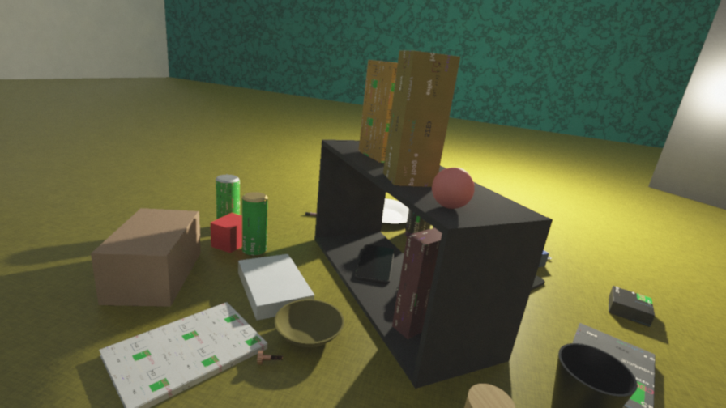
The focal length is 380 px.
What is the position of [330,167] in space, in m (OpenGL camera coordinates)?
(-0.074, 0.083, -0.888)

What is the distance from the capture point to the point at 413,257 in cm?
59.0

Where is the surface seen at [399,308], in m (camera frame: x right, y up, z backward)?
(0.060, -0.172, -0.634)

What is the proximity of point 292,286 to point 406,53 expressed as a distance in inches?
17.36

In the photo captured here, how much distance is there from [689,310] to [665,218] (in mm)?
752

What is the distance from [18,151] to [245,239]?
1.097 metres

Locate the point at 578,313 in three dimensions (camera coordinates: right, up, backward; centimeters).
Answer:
(43.6, -22.1, -77.4)

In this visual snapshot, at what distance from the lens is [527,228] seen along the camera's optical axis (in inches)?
20.43

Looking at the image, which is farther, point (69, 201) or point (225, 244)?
point (69, 201)

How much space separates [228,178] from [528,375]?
0.727 m

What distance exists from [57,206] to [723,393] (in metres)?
1.421

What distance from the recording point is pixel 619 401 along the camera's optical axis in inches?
18.25

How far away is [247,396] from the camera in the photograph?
0.505 meters

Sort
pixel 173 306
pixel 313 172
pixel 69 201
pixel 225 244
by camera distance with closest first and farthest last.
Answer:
pixel 173 306 → pixel 225 244 → pixel 69 201 → pixel 313 172

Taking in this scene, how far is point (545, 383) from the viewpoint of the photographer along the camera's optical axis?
0.586 m

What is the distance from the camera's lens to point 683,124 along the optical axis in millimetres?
1743

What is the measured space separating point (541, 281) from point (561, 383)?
39.2cm

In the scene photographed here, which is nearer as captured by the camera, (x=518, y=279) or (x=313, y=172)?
(x=518, y=279)

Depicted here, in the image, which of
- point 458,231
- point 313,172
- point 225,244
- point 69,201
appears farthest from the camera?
point 313,172

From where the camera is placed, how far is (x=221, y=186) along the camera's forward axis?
0.889m

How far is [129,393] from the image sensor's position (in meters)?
0.477

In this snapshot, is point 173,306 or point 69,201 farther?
point 69,201

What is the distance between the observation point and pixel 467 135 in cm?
278.3
